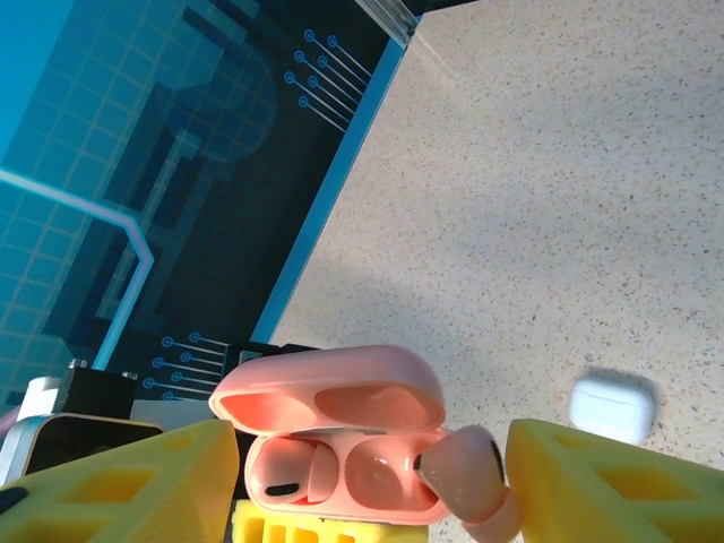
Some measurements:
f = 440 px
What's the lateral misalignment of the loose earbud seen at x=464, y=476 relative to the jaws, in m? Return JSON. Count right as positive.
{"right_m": 0.017}
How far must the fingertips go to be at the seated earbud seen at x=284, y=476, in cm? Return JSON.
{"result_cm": 2.6}
